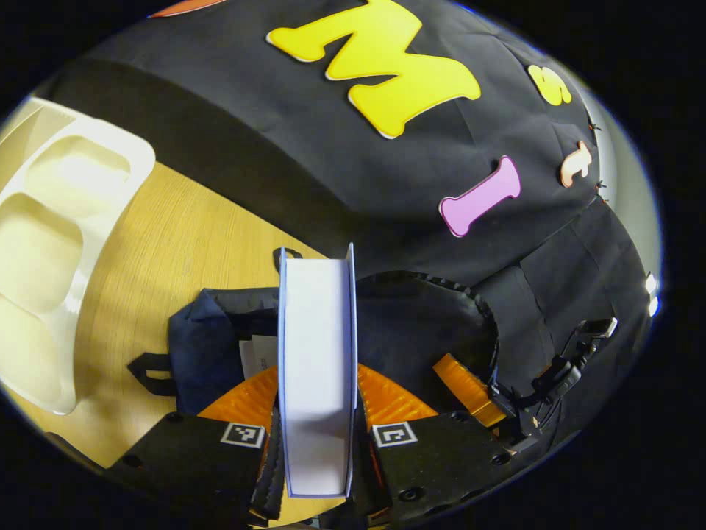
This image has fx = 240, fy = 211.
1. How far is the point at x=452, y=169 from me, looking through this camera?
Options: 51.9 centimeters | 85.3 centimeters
51.9 centimeters
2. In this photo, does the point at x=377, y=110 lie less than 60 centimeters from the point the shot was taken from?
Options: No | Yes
Yes
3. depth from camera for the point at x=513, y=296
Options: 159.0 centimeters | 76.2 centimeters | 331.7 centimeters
76.2 centimeters
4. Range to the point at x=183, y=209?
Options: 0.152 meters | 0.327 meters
0.327 meters
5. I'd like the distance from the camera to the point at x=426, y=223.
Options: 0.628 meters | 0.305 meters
0.628 meters
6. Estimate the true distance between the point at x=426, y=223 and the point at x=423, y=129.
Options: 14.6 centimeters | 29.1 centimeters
29.1 centimeters
